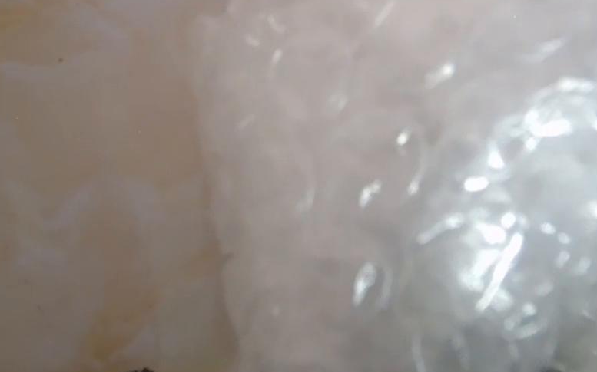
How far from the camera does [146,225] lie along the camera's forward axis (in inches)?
3.99

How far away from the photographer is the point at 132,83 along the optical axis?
0.10m

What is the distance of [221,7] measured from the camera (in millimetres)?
98

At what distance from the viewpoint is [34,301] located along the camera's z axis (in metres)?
0.10

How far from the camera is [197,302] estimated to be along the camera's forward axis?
109mm

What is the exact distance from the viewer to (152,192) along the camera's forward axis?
0.330ft

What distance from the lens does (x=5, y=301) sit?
94 mm

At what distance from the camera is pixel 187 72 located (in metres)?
0.10

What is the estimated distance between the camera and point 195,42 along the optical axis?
0.320 ft
